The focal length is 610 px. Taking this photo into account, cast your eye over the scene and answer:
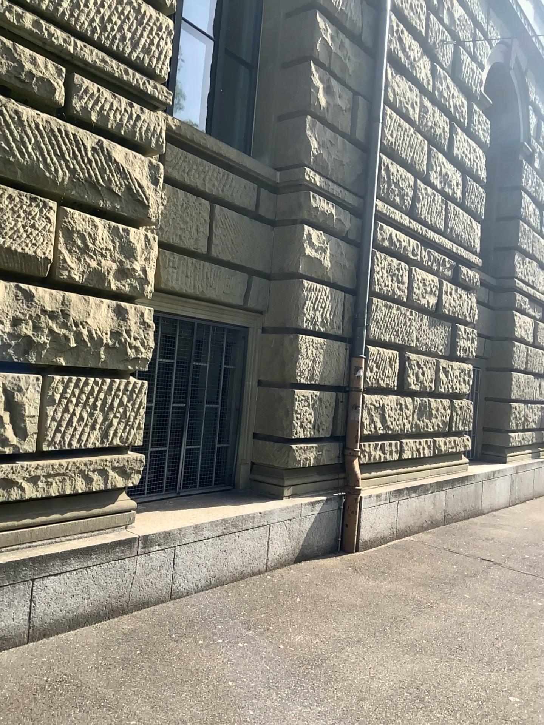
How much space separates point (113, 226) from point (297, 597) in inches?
115

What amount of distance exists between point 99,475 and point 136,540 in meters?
0.49

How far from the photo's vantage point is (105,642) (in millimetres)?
3408

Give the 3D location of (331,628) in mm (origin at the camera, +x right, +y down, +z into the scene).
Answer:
(393, 1778, 3924)

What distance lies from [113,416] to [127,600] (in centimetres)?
119

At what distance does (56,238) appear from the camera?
3570 millimetres

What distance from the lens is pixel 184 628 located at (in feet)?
12.1

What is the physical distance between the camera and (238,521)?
4.75 meters

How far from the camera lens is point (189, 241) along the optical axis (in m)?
4.94

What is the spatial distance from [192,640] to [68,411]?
5.08 feet

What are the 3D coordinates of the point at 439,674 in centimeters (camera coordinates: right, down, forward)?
(98, 185, 351)

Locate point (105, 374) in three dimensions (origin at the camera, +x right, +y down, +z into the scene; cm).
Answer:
(-106, 12, 388)

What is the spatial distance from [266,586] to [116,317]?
2341 millimetres

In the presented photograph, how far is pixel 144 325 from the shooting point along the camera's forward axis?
13.5 ft

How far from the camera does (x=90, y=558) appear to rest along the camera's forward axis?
3664mm

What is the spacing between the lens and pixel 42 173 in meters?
3.48

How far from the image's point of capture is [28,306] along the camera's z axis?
3.43m
